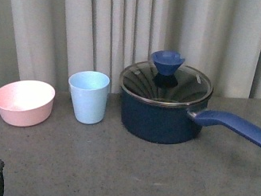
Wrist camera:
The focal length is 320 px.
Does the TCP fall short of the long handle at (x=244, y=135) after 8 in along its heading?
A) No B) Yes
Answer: B
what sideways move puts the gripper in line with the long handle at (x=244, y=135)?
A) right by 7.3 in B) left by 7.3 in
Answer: A
